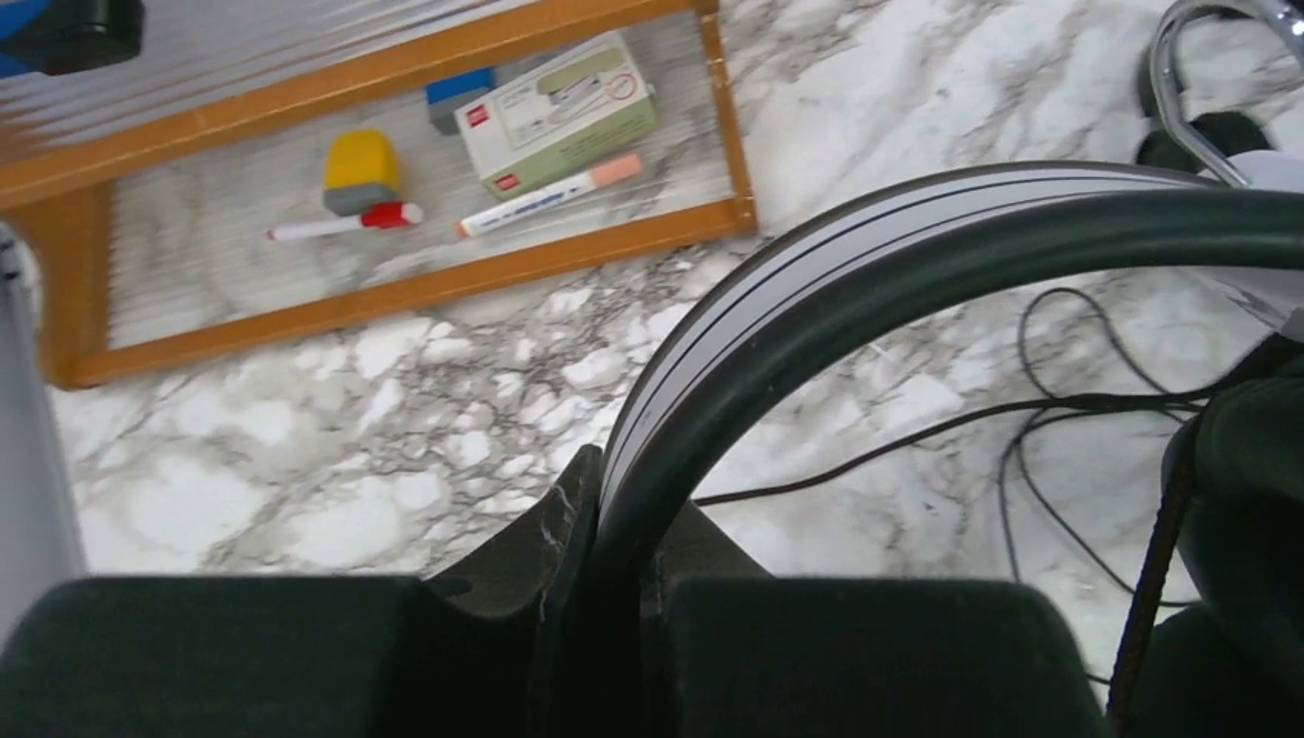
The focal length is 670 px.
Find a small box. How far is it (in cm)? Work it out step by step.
Location: (568, 111)
Edge pixels: (472, 162), (640, 75)
Size in pixels = √((640 - 472)² + (162 - 75)²) = 189 px
Physical size ≈ 11.0 cm
Depth = focal length × physical size / size in pixels = 670 × 11.0 / 189 = 39.0 cm
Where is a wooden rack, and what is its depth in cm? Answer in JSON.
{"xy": [56, 185], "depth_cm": 31.8}
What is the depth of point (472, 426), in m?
0.417
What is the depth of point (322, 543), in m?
0.423
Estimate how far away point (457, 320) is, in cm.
43.4
